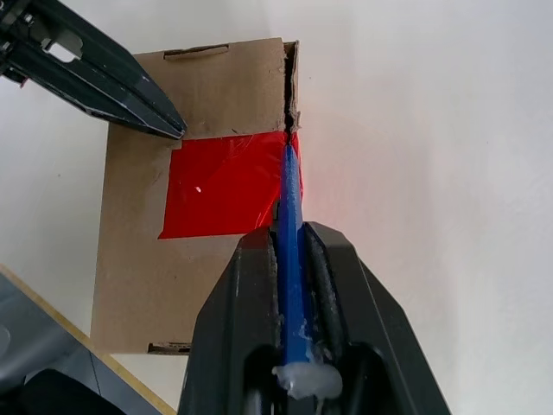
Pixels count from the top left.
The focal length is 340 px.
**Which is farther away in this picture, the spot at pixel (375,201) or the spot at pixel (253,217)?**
spot at pixel (375,201)

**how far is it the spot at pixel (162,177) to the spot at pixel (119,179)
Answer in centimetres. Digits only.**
2.0

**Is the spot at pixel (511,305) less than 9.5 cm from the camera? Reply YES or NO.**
NO.

